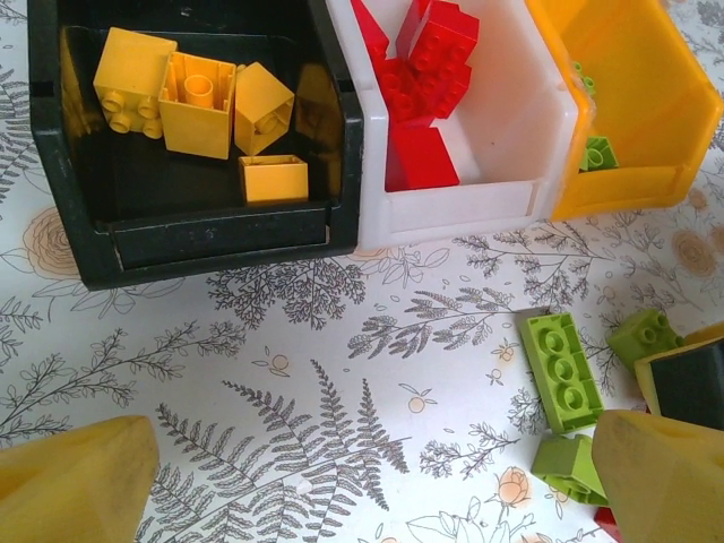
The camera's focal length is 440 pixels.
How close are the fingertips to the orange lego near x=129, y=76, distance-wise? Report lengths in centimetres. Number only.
21.0
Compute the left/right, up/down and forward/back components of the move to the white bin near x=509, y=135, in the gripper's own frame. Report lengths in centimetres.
right: 8.4 / up: 3.1 / forward: 20.6
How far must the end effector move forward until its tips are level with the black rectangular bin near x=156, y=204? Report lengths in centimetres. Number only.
14.8
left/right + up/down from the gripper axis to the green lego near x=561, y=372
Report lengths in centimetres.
right: 11.0 / down: 9.0
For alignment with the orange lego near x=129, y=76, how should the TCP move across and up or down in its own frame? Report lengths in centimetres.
left: 11.7 / up: 6.5
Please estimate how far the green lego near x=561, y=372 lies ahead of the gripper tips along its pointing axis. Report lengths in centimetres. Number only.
13.2
